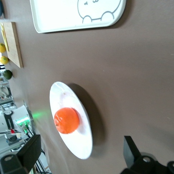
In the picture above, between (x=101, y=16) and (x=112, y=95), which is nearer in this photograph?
(x=101, y=16)

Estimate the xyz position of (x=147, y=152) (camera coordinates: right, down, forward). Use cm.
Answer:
(10.7, 11.6, 24.0)

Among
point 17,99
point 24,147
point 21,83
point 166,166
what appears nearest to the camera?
point 166,166

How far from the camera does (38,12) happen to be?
44.4 cm

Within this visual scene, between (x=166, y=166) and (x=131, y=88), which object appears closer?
(x=166, y=166)

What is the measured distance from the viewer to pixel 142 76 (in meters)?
0.211

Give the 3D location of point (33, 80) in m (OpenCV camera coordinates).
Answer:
(-0.270, -0.032, 0.716)

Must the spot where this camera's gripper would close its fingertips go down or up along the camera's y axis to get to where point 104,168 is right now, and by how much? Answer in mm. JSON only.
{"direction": "down", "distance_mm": 157}

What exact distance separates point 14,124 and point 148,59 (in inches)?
39.10

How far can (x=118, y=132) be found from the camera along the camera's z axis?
0.287 meters

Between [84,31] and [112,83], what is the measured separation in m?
0.125

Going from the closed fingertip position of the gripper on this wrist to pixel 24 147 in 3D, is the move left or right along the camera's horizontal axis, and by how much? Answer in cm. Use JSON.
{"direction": "left", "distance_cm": 5.0}

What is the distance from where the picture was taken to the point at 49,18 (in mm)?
399

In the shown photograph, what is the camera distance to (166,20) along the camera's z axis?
165 millimetres

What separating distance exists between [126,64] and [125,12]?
0.259 ft

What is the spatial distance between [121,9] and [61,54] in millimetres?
232

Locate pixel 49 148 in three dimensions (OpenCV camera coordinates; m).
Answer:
(-0.220, 0.363, 0.828)

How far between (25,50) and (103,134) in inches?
22.34

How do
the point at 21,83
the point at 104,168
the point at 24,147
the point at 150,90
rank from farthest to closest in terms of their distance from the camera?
the point at 21,83
the point at 104,168
the point at 150,90
the point at 24,147

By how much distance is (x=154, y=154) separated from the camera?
22.8 cm

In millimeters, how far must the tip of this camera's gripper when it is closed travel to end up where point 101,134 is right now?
192

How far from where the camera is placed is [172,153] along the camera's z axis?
0.662 feet

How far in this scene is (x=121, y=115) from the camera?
26.8cm

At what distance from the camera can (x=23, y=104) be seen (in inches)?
44.64

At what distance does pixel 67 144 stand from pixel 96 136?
135 mm

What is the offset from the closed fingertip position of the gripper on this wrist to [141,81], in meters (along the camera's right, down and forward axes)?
(0.089, -0.069, 0.051)

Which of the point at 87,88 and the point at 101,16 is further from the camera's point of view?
the point at 87,88
